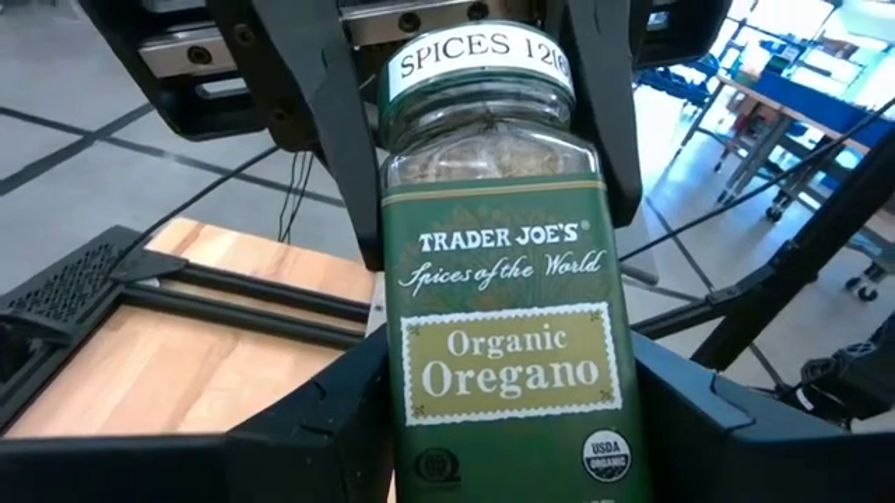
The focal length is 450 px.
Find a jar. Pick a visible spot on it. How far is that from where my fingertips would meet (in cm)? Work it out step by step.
Where the fingertips would meet: pixel (493, 335), depth ≈ 11.0 cm
Jar: pixel (511, 355), depth ≈ 7.4 cm
Ahead = object depth - fingertip depth = 7.4 - 11.0 = -3.6 cm
Right of the fingertips ≈ 0.0 cm
Down from the fingertips ≈ -0.3 cm
Distance = sqrt(ahead^2 + right^2 + down^2) = sqrt((-3.6)^2 + 0.0^2 + (-0.3)^2) = 3.6 cm
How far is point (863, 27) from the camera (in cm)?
381.5
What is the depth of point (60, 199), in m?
1.799
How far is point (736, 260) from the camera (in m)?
3.237
